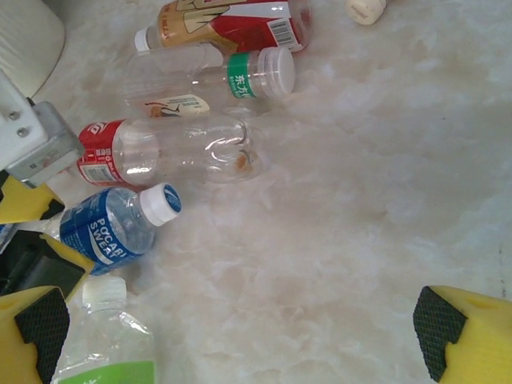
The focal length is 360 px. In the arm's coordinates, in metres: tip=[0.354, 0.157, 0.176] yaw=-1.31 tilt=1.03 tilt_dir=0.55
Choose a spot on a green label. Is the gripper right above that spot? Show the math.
Green label: pixel (238, 78)
Going straight down, the gripper lands at: (350, 342)
Offset right in the picture ≈ -0.054 m
Offset up in the picture ≈ 0.199 m
Picture right, in the arm's axes = (cos(yaw), sin(yaw)) = (cos(-1.31), sin(-1.31)) = (0.258, -0.966)
Picture up, in the arm's axes = (-sin(yaw), cos(yaw)) = (0.966, 0.258)
Move = offset right × picture right + offset up × picture up = -0.054 × (0.258, -0.966) + 0.199 × (0.966, 0.258) = (0.178, 0.104) m
Target = tip + move = (0.354, 0.157) + (0.178, 0.104) = (0.532, 0.261) m
Length of the move = √(0.178² + 0.104²) = 0.206 m
Lined up (within 0.02 m)? 0.206 ≥ 0.02, so no
